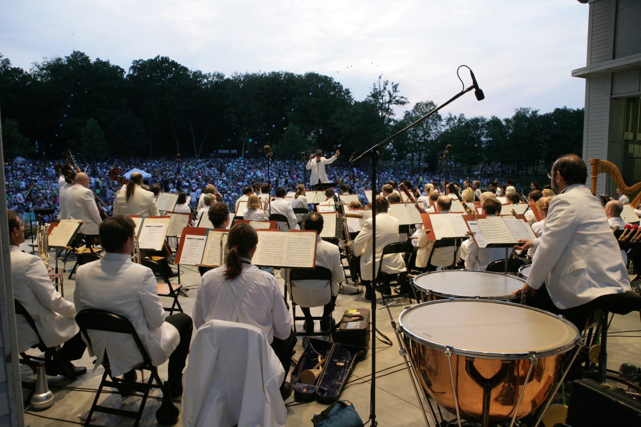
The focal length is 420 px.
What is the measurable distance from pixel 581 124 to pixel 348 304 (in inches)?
1853

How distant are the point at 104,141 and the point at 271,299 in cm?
4547

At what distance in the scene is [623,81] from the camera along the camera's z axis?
56.1 feet

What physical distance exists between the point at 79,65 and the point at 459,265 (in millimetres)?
50847

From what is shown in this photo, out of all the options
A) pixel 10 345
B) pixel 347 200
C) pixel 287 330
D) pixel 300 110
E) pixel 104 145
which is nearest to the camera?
pixel 10 345

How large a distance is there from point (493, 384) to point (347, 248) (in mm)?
5030

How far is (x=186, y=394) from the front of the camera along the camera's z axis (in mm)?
2584

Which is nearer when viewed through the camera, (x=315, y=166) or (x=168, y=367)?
(x=168, y=367)

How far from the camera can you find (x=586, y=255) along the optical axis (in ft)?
9.99

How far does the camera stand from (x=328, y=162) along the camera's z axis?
14.9 meters

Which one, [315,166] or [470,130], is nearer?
[315,166]

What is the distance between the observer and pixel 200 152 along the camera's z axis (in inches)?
2124

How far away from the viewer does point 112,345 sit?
3.11 m

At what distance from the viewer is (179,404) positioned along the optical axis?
3.62m

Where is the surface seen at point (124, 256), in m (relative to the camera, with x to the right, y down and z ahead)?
(-1.50, 0.33, 3.17)

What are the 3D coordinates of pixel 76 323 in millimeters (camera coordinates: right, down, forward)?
(-2301, 1035, 3906)

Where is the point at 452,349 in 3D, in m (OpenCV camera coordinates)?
(0.71, 0.74, 2.25)

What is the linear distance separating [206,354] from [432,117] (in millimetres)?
46021

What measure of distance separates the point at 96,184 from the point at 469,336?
26.2m

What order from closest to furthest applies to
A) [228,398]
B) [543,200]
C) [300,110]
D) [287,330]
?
[228,398]
[287,330]
[543,200]
[300,110]

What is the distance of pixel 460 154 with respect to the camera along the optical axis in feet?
155

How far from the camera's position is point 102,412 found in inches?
139
